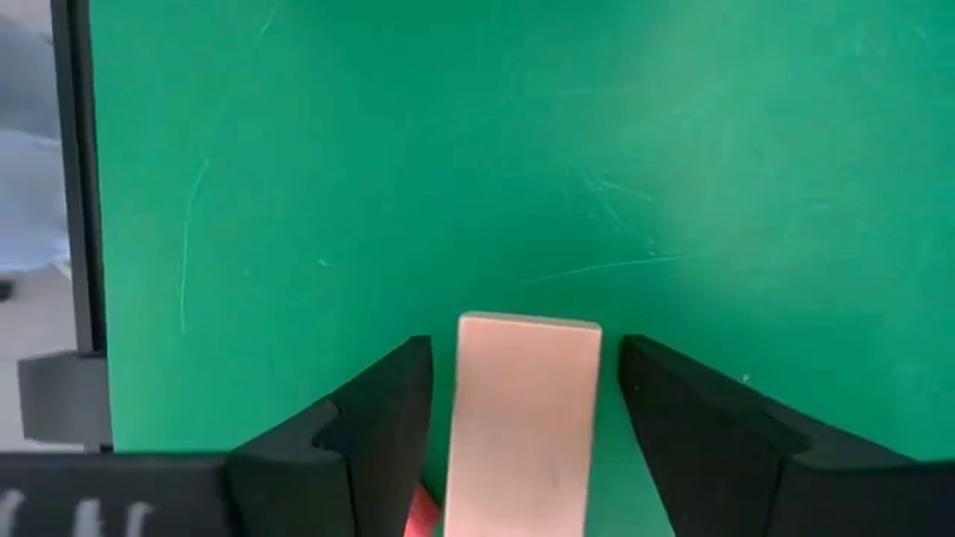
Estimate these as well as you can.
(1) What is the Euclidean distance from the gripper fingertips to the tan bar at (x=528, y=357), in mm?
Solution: 18mm
